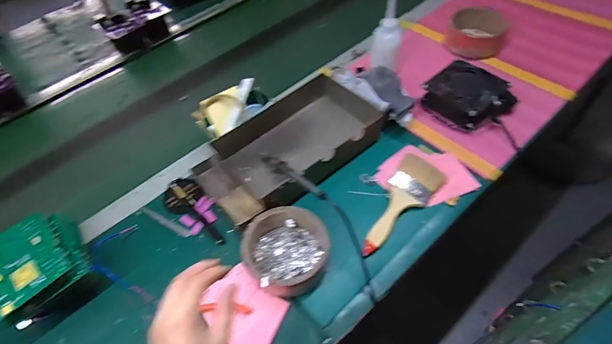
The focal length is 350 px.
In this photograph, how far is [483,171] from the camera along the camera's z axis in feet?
1.995

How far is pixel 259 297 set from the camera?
49.5 centimetres

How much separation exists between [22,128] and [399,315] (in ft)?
4.200

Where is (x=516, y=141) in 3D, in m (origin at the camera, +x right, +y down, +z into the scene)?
(0.372, -0.053, 0.632)

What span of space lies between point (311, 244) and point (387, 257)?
0.116m

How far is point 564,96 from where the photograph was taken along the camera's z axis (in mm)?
703

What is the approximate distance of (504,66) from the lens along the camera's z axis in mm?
766

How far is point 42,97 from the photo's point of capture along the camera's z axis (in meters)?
0.837

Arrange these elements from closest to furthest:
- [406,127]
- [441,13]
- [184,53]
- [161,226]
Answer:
[161,226] → [406,127] → [441,13] → [184,53]

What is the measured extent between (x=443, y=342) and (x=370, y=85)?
1024mm

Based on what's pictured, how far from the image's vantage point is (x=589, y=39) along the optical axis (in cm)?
77.5

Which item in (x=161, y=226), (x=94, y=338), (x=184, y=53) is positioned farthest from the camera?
(x=184, y=53)

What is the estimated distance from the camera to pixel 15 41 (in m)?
1.007

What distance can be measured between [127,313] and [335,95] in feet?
1.727

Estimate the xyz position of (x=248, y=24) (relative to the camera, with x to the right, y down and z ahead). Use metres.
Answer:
(-0.165, -0.421, 1.005)

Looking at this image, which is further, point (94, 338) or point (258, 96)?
point (258, 96)

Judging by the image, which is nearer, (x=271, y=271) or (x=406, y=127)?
(x=271, y=271)

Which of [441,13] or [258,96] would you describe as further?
[441,13]

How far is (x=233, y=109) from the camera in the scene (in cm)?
65.8

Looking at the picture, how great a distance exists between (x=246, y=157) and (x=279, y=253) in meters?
0.213

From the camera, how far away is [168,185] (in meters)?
0.623

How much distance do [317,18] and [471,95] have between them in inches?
18.86

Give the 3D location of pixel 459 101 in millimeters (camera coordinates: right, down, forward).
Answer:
(280, -128, 650)
